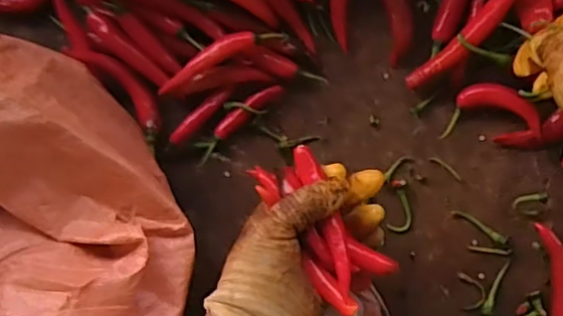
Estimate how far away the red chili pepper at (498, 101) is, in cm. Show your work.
Edge pixels: (443, 133), (540, 133)
True span ≈ 7.6 cm
Span in pixels = 540 - 443 = 97 px
Focal length ≈ 600 px
Depth = focal length * true span / span in pixels = 600 * 7.6 / 97 = 47.0 cm
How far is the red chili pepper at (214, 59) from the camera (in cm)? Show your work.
Edge pixels: (159, 90), (258, 36)
True span ≈ 9.0 cm
Span in pixels = sqrt((258 - 159)^2 + (90 - 36)^2) = 113 px
Depth = focal length * true span / span in pixels = 600 * 9.0 / 113 = 47.8 cm
